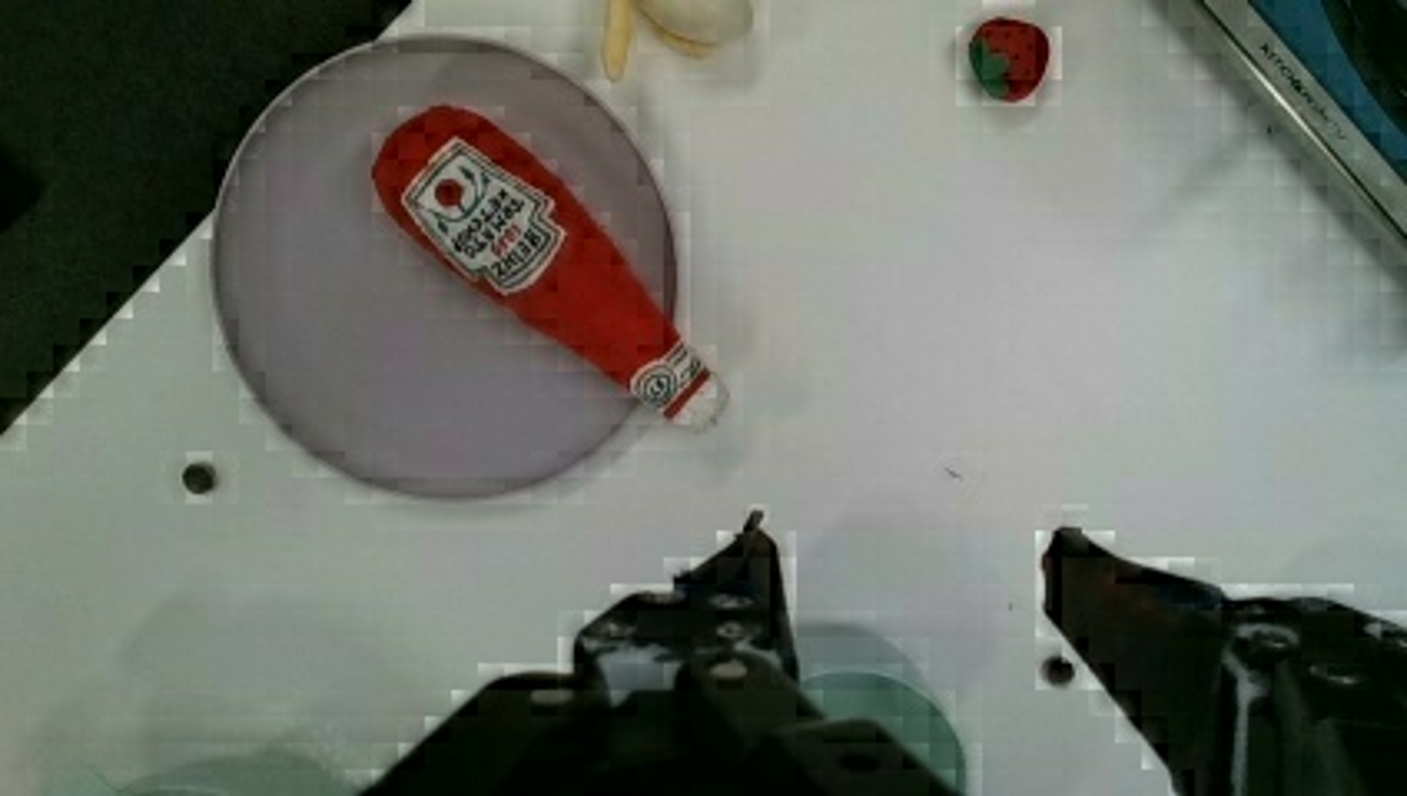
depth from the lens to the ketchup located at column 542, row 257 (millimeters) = 499
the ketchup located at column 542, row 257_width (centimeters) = 5.9
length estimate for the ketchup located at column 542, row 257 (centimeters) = 20.1
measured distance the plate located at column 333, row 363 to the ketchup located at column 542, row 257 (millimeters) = 123
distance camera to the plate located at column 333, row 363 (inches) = 20.5
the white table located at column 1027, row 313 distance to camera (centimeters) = 55.6
